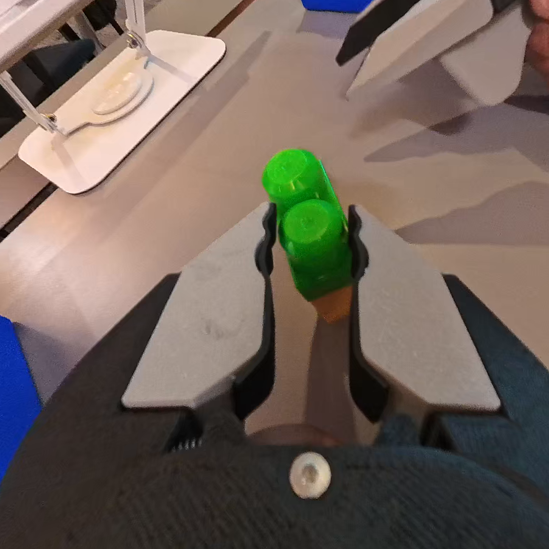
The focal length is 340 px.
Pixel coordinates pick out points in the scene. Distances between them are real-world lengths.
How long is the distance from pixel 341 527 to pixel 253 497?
12 millimetres

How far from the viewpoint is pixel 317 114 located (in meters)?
0.26

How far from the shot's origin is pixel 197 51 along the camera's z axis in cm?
36.7

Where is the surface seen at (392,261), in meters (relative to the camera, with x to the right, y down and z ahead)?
(0.035, -0.005, 0.096)

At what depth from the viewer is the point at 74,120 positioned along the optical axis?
392 millimetres

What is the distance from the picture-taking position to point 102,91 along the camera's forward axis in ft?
1.27

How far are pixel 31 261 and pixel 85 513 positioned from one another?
32.0cm

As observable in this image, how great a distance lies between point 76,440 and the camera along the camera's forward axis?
66mm

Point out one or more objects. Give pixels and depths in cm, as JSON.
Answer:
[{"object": "green two-stud block", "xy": [303, 209], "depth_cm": 13.0}, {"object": "orange-yellow block", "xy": [332, 308], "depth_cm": 17.1}]

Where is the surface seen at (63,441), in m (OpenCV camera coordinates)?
(-0.034, 0.027, 0.066)

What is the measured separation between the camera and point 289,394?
0.19m

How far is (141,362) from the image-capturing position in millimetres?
77

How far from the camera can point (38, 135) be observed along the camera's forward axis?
0.41 meters
